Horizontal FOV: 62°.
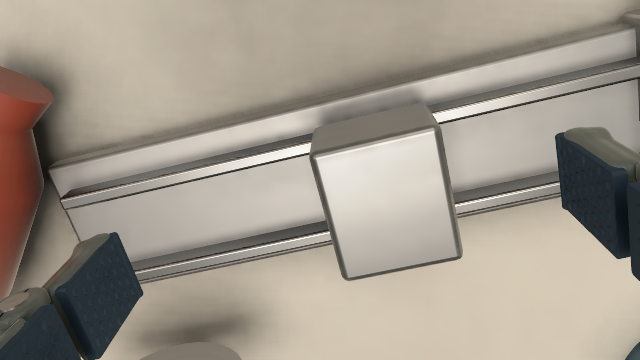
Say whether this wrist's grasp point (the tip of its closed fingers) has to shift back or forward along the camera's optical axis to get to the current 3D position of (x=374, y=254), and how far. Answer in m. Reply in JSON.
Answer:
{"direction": "forward", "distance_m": 0.085}

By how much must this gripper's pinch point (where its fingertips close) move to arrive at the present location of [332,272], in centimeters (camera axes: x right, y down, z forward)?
(0.3, 4.6, 16.7)

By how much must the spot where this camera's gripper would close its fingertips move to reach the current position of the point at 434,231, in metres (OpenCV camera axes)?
(0.049, 0.012, 0.080)

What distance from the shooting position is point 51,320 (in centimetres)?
13.5

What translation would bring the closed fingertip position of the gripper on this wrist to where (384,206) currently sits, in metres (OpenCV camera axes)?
(0.025, 0.000, 0.076)

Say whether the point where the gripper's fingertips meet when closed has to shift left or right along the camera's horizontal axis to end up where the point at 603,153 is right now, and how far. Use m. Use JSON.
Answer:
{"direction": "right", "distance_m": 0.067}

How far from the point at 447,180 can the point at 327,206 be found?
0.182 ft

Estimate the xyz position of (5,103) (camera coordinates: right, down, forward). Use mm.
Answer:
(-151, -37, 258)

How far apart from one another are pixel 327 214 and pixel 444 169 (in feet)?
0.19

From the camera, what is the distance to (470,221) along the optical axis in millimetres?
321

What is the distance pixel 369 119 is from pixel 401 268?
74mm

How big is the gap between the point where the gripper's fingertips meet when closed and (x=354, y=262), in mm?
92

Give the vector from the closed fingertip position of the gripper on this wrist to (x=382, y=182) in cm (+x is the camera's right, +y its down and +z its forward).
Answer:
(2.4, -1.1, 7.2)

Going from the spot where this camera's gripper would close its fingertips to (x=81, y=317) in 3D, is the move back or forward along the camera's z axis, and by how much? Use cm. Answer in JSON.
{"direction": "back", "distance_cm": 2.3}

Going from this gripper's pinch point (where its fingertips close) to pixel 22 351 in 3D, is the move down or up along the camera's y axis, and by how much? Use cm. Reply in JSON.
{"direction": "down", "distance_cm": 2.7}

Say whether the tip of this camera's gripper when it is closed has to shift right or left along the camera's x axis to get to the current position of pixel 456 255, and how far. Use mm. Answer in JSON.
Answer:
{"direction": "right", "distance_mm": 60}

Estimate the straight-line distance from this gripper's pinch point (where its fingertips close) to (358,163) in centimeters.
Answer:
7.3

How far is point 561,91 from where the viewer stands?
26.1cm

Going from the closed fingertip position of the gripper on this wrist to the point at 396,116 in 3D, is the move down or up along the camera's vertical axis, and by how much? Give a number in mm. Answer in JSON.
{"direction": "up", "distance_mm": 43}

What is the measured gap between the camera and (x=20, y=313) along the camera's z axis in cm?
13.5
